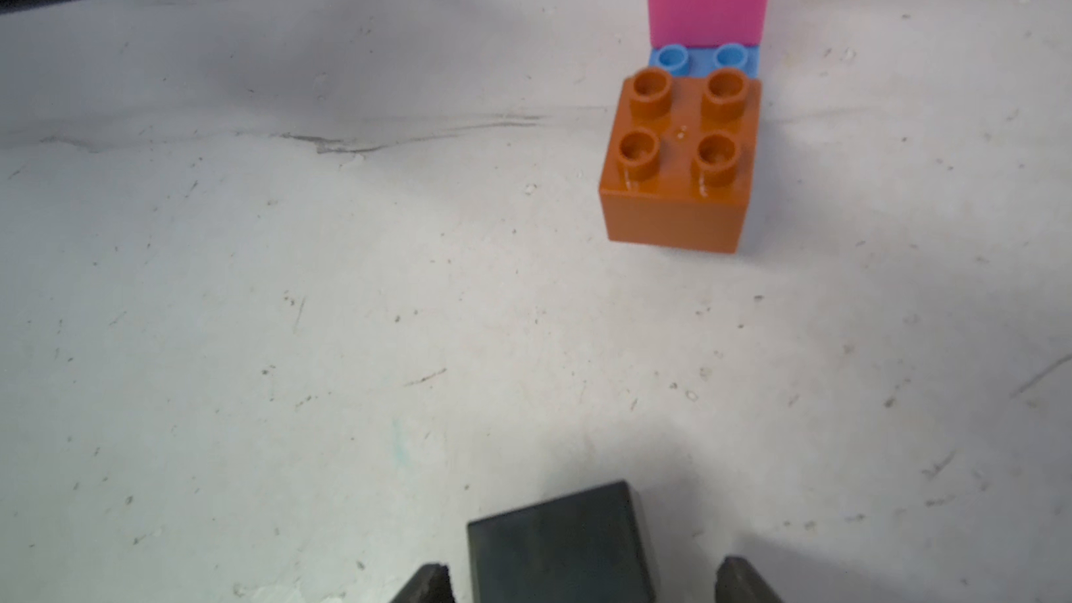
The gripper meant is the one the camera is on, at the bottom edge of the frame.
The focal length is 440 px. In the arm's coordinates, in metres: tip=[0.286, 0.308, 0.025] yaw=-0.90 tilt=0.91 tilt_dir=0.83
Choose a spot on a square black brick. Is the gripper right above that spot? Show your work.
Square black brick: pixel (561, 563)
Going straight down, the gripper lands at: (581, 586)
Gap right in the image ≈ 0.000 m
Gap up in the image ≈ 0.004 m
Image right, in the arm's axes = (cos(yaw), sin(yaw)) = (cos(-0.90), sin(-0.90)) = (0.622, -0.783)
Image up, in the arm's axes = (-sin(yaw), cos(yaw)) = (0.783, 0.622)
Move = gap right · image right + gap up · image up = 0.000 · (0.622, -0.783) + 0.004 · (0.783, 0.622) = (0.003, 0.002) m
Goal = tip + move = (0.286, 0.308) + (0.003, 0.002) = (0.289, 0.310) m
Distance to move = √(0.003² + 0.002²) = 0.004 m
Lined up (within 0.02 m)? 0.004 < 0.02, so yes
